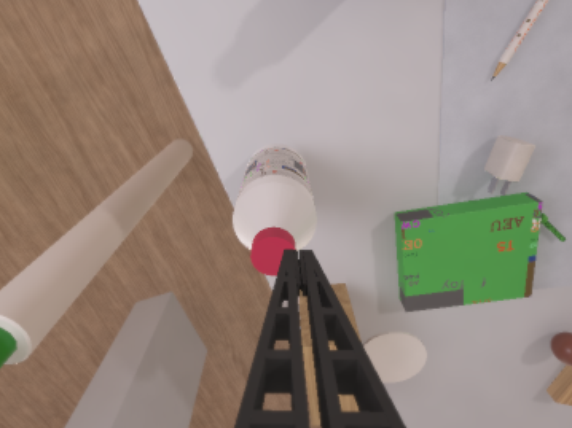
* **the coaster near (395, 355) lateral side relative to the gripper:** right
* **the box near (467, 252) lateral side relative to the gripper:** right
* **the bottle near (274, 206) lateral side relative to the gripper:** left
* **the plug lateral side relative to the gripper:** right
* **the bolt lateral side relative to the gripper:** right
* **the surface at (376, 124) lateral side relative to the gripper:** right
